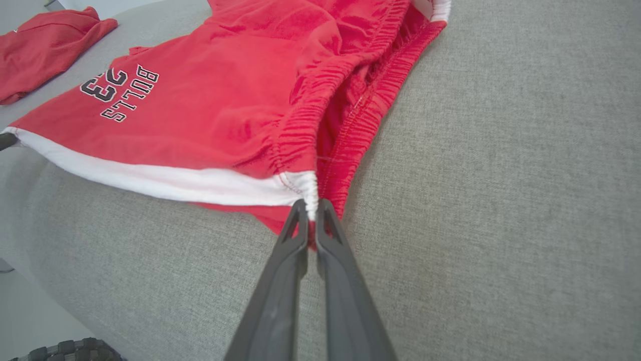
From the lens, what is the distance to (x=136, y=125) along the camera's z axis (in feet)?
0.62

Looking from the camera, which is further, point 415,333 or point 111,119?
point 111,119

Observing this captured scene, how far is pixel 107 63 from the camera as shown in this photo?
11.26 inches

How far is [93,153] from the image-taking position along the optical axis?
184 mm

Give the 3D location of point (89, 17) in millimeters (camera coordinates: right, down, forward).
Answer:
(-351, -249, 354)

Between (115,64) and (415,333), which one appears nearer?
(415,333)

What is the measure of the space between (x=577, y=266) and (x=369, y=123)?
11.2 centimetres

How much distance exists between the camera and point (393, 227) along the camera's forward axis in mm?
120

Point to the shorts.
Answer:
[226,100]

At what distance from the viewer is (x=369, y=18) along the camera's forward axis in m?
0.16

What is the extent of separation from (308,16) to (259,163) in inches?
5.06

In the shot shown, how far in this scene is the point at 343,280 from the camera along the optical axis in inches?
2.50

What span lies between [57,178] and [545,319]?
350mm

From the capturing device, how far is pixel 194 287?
0.444 feet

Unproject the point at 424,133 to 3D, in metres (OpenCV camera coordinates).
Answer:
(0.059, -0.026, 0.137)

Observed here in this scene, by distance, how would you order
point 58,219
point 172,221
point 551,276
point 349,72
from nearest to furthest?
1. point 551,276
2. point 349,72
3. point 172,221
4. point 58,219

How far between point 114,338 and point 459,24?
313 mm

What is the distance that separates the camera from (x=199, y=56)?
0.694ft
